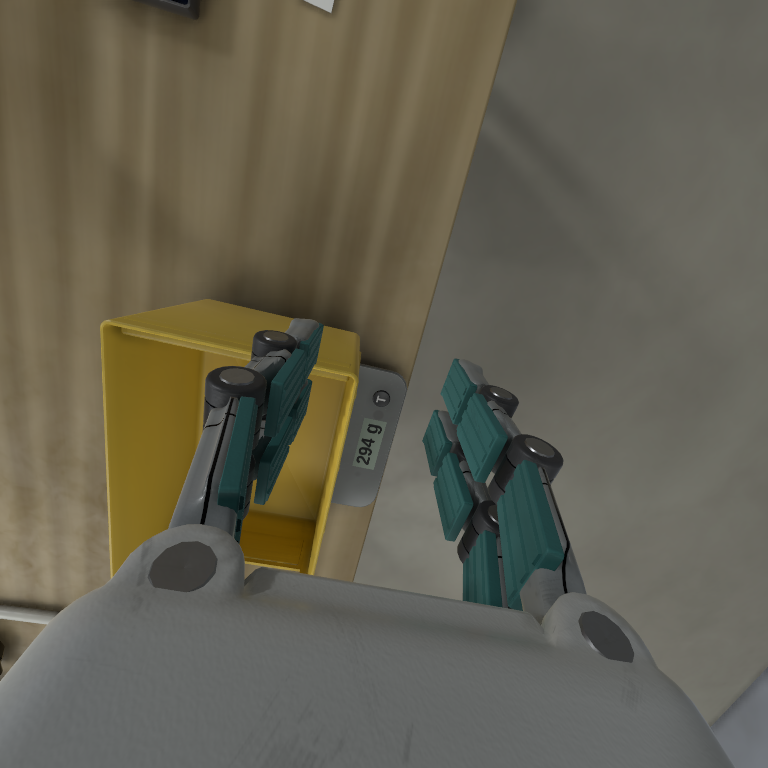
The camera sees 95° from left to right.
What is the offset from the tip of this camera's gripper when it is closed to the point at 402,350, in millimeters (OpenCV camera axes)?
(22, -44, 207)

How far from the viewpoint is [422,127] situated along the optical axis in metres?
0.288

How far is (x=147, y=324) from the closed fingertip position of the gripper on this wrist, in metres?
0.153

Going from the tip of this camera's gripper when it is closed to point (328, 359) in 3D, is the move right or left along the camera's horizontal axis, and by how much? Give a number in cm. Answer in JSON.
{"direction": "left", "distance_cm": 3.3}

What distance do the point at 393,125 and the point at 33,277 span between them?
35.1 centimetres

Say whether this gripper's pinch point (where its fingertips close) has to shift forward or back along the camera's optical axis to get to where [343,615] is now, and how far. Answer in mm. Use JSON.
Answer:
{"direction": "back", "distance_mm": 103}

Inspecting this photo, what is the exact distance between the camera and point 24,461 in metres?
0.387

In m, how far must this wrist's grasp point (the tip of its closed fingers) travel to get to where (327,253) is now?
0.220

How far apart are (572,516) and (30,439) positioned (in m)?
1.602

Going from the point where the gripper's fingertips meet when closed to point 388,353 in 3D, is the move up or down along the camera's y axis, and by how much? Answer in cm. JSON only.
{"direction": "up", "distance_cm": 4.1}

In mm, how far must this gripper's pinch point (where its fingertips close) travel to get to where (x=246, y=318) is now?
177

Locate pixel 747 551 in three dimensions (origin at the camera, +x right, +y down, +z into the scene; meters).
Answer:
(1.562, 0.720, 1.496)

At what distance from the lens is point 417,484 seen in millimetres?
1320

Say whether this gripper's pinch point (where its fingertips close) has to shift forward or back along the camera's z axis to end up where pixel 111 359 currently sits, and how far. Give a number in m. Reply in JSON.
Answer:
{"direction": "forward", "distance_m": 0.060}

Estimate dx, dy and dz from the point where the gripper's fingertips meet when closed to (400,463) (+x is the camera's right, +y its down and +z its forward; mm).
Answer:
(64, 284, 1136)

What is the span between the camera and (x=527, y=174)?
963 mm

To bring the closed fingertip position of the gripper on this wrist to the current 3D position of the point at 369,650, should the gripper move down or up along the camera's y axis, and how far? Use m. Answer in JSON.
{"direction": "down", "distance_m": 0.022}

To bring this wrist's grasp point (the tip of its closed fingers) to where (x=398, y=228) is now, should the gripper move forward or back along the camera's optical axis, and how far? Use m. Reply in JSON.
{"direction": "forward", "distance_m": 0.166}

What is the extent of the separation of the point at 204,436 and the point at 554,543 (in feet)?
0.252

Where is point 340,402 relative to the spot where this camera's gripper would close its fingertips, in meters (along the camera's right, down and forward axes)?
(-0.040, 0.009, 0.200)
